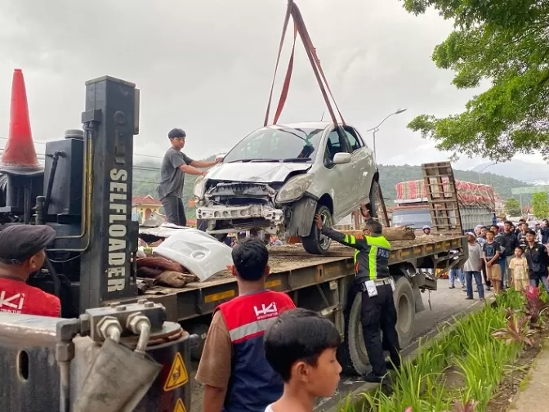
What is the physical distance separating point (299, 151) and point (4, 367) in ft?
16.5

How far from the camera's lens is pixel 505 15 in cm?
645

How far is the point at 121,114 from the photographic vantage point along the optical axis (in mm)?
2907

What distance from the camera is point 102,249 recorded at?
9.22ft

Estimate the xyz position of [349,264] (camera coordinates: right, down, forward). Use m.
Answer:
(0.87, 0.68, 5.79)

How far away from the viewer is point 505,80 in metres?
9.57

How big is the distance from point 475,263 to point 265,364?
385 inches

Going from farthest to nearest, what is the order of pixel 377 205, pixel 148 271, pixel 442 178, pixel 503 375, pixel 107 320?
pixel 442 178 > pixel 377 205 > pixel 503 375 > pixel 148 271 > pixel 107 320

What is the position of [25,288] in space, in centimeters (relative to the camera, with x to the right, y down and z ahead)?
(-105, 35, 210)

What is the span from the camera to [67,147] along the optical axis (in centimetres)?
312

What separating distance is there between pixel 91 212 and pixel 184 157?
352 cm

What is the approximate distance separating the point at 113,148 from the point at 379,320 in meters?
3.59

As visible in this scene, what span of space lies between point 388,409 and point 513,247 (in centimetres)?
873

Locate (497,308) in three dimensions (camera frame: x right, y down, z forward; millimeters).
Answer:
(3496, 1610, 7776)

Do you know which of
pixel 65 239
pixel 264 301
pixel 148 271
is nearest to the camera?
pixel 264 301

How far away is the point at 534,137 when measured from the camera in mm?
11532

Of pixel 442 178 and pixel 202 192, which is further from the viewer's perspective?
pixel 442 178

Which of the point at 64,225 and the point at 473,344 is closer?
the point at 64,225

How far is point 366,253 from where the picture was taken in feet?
17.4

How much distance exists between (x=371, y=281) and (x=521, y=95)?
576 centimetres

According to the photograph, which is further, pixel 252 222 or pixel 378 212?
pixel 378 212

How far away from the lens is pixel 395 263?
6.38 metres

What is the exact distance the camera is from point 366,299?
5.32 meters
